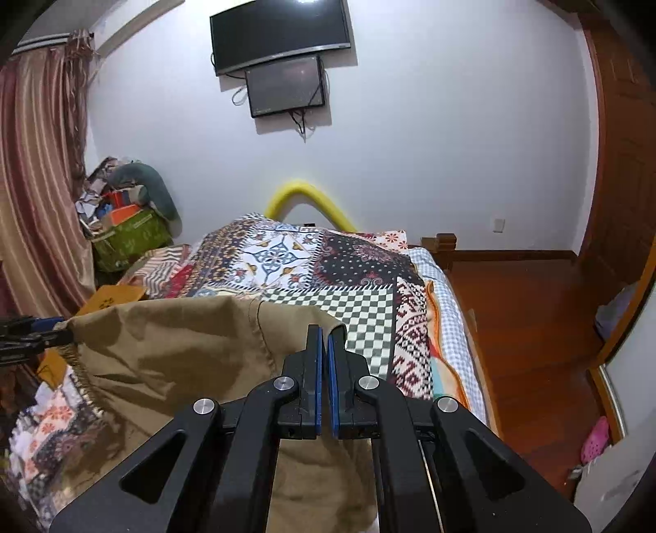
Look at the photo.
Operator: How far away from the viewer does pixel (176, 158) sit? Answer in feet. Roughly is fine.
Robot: About 4 feet
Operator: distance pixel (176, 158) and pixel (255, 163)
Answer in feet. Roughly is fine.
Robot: About 2 feet
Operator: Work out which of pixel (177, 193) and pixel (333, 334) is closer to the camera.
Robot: Pixel (333, 334)
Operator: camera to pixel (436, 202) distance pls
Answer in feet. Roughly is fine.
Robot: About 4 feet
